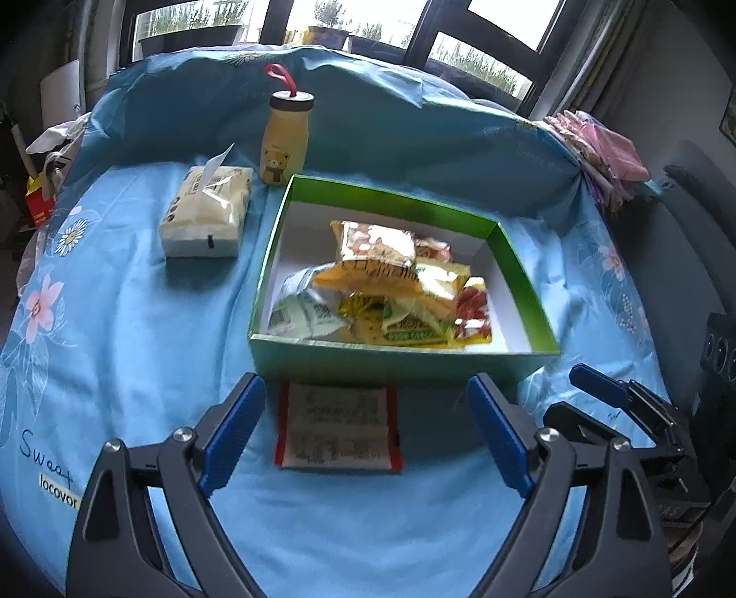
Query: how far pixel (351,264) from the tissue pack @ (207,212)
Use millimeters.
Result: approx 162 mm
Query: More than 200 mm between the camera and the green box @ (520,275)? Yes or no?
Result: yes
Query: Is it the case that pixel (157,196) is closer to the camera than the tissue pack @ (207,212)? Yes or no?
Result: no
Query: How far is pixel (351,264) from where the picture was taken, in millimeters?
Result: Around 199 mm.
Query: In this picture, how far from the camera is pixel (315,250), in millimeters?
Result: Its depth is about 315 mm.
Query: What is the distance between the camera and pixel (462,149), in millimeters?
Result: Its depth is about 482 mm.
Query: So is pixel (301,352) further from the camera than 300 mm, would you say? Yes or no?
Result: no
